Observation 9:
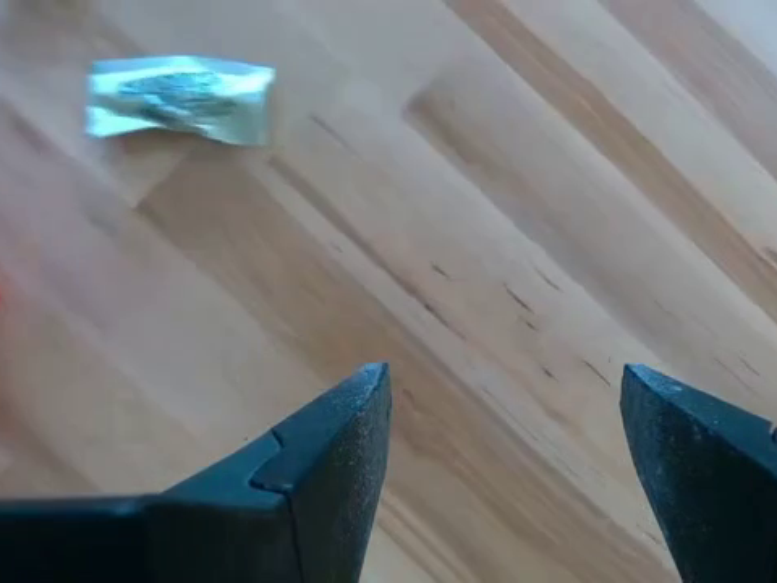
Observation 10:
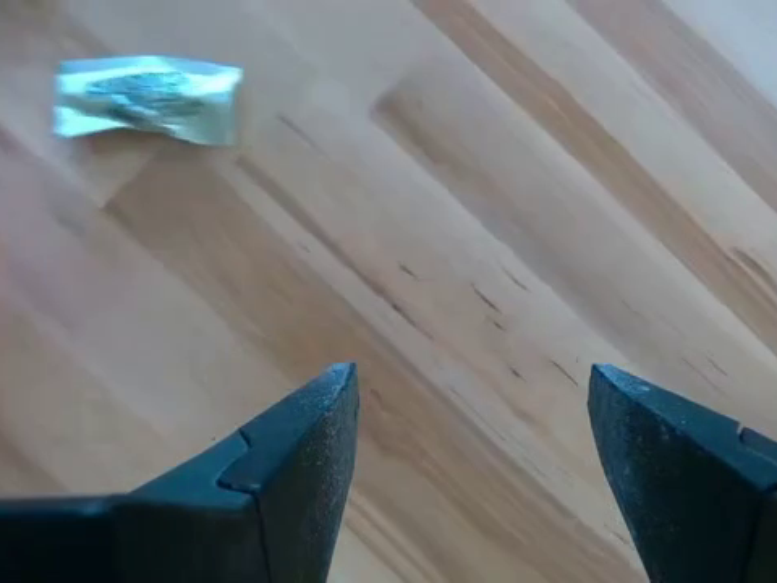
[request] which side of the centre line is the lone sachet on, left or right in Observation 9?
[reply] left
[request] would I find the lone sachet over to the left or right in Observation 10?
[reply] left
